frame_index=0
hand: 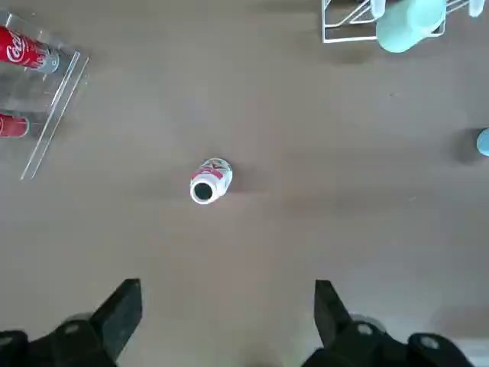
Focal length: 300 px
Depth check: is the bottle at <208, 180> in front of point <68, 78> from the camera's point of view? Yes.
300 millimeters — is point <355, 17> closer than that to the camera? No.
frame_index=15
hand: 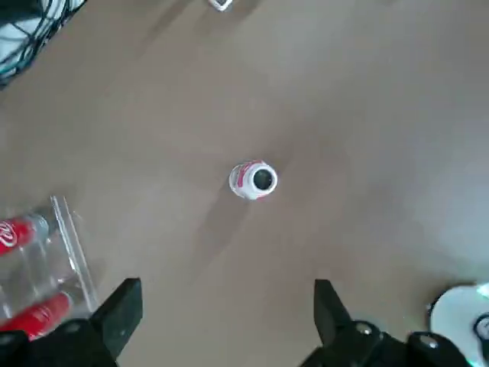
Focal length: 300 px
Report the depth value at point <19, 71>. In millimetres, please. 532 millimeters.
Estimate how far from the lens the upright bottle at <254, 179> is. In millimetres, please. 405 millimeters.
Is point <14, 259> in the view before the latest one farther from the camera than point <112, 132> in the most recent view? Yes.
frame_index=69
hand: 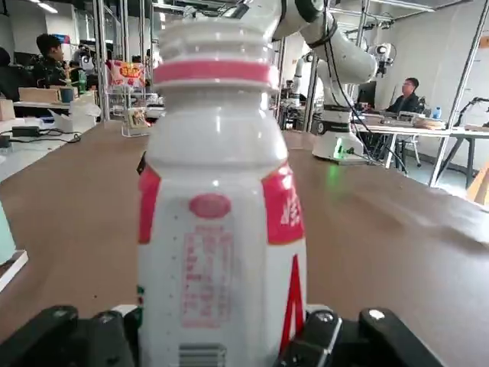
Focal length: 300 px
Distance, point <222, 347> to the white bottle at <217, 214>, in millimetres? 40 millimeters.
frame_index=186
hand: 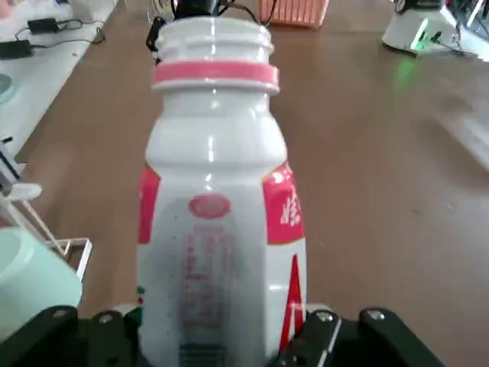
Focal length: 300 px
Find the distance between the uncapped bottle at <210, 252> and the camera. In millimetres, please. 85 millimeters.
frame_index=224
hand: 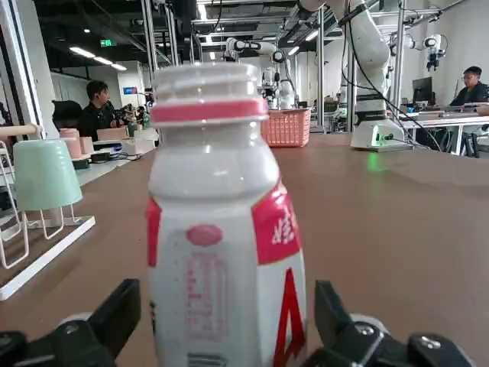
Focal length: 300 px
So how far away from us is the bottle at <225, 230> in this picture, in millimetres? 95 millimeters.
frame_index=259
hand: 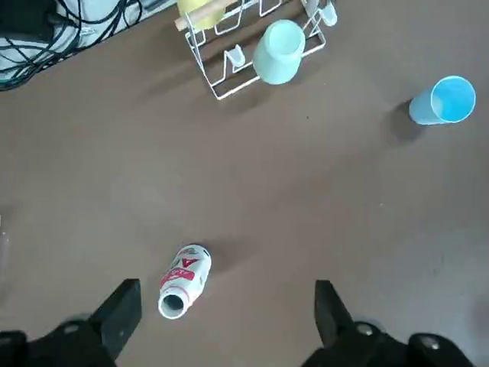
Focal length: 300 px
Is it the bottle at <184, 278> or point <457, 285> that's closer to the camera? The bottle at <184, 278>.
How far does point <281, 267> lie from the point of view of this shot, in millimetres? 580 millimeters.
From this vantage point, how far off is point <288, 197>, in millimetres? 573 millimeters.
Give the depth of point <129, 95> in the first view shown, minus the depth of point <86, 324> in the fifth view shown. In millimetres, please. 498 millimeters.
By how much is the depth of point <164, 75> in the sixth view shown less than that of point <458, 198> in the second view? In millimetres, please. 101 millimeters.
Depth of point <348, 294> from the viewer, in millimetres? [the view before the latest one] 294 millimeters.
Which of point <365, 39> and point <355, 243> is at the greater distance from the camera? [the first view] Point <355, 243>.
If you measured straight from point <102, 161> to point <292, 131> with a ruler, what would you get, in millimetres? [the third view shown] 1181 millimeters.
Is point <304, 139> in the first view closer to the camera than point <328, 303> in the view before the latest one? No.
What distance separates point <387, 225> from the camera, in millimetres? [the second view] 633 millimeters.
